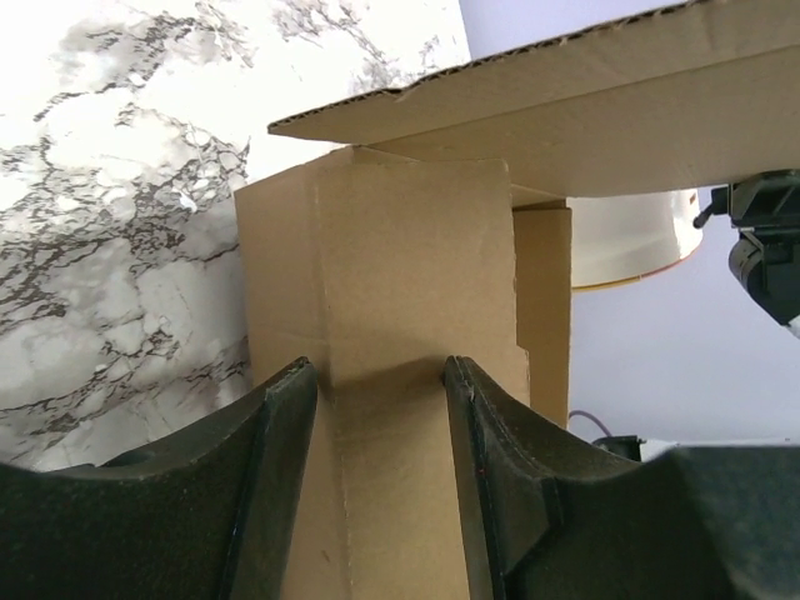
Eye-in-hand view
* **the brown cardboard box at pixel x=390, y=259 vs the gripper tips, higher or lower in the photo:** higher
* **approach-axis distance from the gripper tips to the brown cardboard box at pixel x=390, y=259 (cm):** 2.3
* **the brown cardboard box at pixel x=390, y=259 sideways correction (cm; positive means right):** 0.3
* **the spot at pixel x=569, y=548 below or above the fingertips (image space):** below
